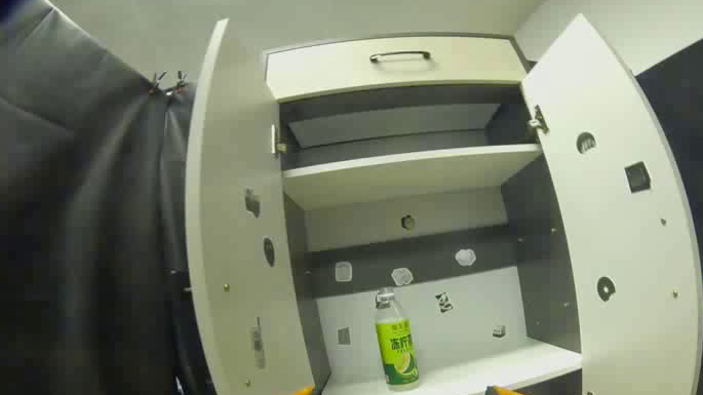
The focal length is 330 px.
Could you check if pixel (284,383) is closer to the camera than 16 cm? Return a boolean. False
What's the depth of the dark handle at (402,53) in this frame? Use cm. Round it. 55 cm.
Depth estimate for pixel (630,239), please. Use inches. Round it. 12 in.
